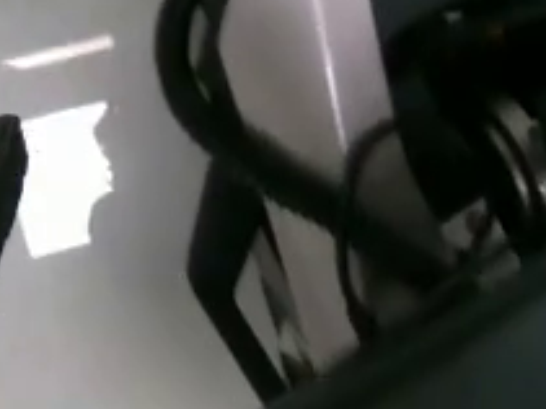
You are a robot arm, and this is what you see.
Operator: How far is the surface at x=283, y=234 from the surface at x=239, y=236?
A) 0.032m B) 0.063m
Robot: A
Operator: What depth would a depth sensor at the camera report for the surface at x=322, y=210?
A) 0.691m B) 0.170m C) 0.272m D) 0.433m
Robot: D
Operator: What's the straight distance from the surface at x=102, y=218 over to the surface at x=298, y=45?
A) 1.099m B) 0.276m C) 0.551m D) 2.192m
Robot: B
